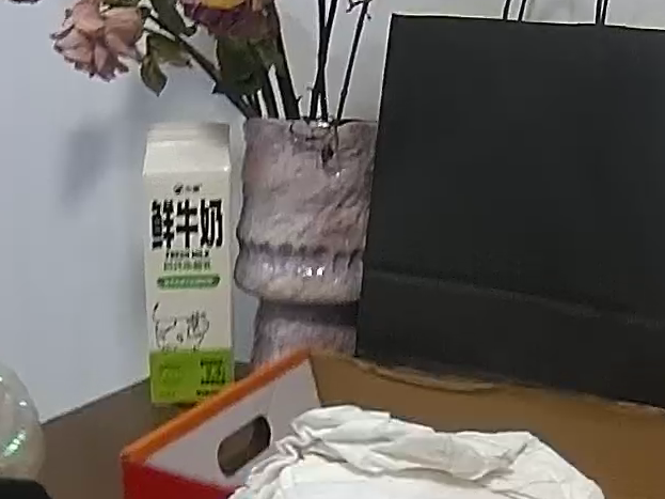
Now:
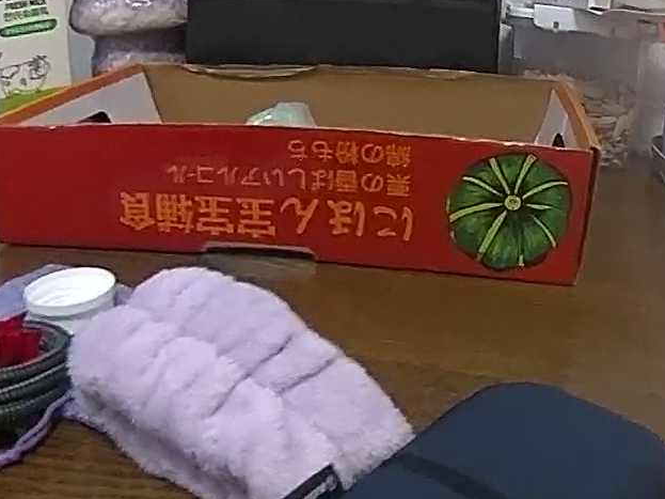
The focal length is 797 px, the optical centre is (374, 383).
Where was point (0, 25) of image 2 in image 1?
[159, 273]
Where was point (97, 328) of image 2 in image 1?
out of view
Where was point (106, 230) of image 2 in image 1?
out of view
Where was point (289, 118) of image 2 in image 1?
hidden
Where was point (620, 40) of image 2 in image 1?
out of view
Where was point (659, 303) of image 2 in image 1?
out of view
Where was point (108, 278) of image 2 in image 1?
out of view
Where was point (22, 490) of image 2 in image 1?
out of view
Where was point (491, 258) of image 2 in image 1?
out of view
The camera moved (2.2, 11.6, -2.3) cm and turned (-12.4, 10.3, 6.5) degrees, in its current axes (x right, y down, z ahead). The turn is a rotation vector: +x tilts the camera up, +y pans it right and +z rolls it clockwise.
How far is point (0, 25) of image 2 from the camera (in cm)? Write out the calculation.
Same point in image 1: (159, 273)
Lens distortion: too large to triangulate
Depth by eye ≈ 58.0 cm
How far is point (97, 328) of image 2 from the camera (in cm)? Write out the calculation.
Same point in image 1: out of view, so can't triangulate
Depth by eye ≈ 23.6 cm
